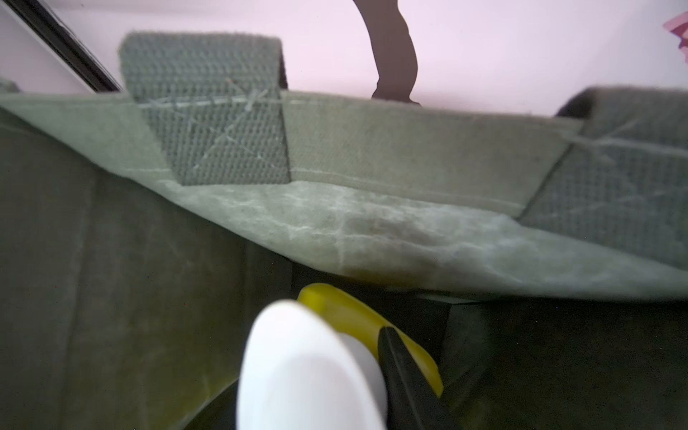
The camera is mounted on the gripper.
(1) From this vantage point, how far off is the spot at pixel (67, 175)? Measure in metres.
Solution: 0.078 m
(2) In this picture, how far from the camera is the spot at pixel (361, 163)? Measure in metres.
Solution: 0.072 m
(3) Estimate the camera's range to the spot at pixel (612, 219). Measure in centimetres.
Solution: 6.5 cm
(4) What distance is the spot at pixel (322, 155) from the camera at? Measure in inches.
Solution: 2.9 in
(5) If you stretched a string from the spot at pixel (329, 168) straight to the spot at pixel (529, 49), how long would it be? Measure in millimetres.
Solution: 318 mm
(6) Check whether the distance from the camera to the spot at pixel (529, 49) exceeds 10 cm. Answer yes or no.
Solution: Yes
